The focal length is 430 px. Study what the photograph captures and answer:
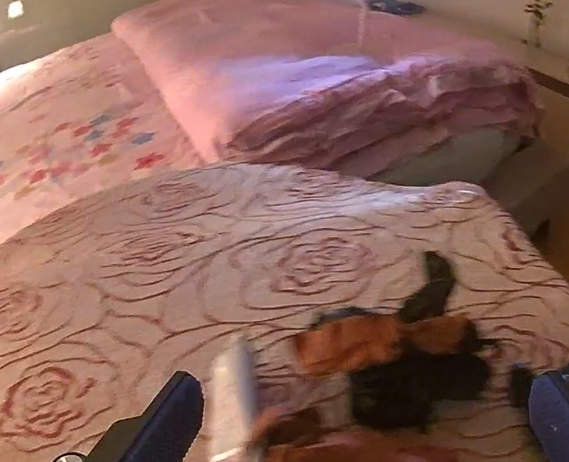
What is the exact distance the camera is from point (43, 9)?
2627mm

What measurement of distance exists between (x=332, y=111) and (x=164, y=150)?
325 millimetres

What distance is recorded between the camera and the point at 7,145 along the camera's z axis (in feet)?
3.102

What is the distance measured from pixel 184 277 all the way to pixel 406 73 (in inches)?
24.71

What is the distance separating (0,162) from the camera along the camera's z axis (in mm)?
872

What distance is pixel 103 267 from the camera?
1.096ft

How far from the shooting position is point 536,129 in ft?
3.513

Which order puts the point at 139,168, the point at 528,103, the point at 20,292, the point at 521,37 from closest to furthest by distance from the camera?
1. the point at 20,292
2. the point at 139,168
3. the point at 528,103
4. the point at 521,37

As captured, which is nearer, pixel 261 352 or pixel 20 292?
pixel 261 352

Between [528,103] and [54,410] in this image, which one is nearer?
[54,410]

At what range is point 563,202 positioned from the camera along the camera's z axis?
1.061 meters

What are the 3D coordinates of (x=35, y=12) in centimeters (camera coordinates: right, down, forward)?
(-198.5, -166.4, 260.4)

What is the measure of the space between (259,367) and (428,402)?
0.108m

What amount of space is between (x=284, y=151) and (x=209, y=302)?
1.326 ft

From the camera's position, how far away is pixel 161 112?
94.0cm

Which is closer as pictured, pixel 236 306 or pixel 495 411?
pixel 495 411

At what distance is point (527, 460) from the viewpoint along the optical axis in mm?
184

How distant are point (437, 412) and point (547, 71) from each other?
166.6cm

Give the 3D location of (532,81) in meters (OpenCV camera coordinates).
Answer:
(0.622, -0.405, 0.939)

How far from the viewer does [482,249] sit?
0.323 metres

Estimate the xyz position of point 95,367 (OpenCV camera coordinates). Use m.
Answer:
(-0.128, 0.086, 0.257)

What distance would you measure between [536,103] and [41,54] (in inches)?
132.55

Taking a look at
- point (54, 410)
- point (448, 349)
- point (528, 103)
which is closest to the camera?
point (448, 349)
